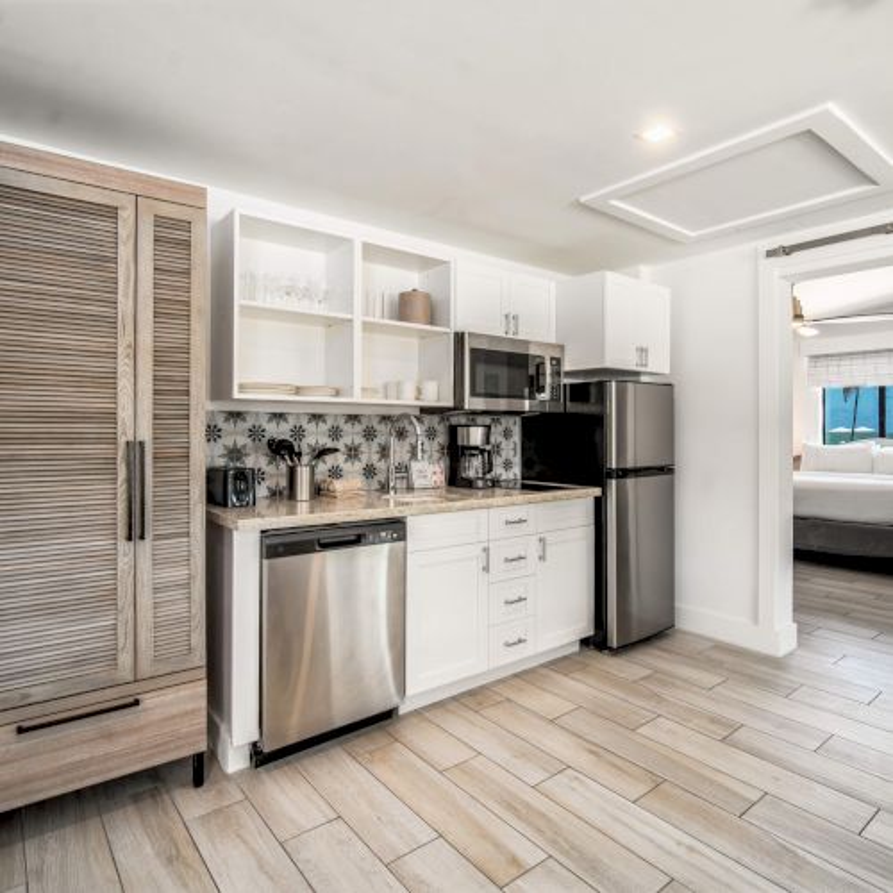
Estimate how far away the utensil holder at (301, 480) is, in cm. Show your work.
Edges: (301, 463), (301, 501)
Actual size ≈ 17.2 cm
Apparent size = 501 - 463 = 38 px
Focal length ≈ 620 px
Depth = focal length * actual size / apparent size = 620 * 17.2 / 38 = 280.6 cm
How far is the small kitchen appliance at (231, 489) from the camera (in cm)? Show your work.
Edges: (206, 486), (255, 486)
Actual size ≈ 20.5 cm
Apparent size = 255 - 206 = 49 px
Depth = focal length * actual size / apparent size = 620 * 20.5 / 49 = 259.4 cm
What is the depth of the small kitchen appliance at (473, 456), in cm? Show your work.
Edges: (470, 423), (470, 488)
Actual size ≈ 37.1 cm
Apparent size = 488 - 423 = 65 px
Depth = focal length * actual size / apparent size = 620 * 37.1 / 65 = 353.9 cm
